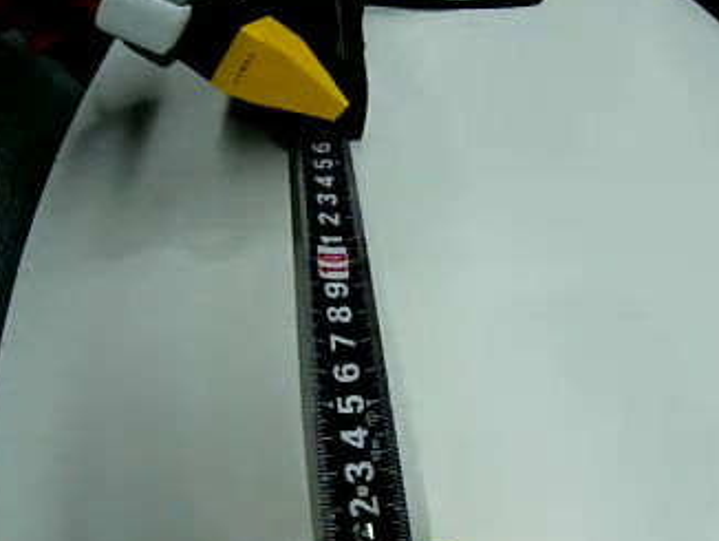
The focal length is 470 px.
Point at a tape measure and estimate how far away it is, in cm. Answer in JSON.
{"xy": [362, 515], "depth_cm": 10.9}
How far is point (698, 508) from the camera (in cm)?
12.1
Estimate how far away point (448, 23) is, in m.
0.233
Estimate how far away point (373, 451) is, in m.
0.119
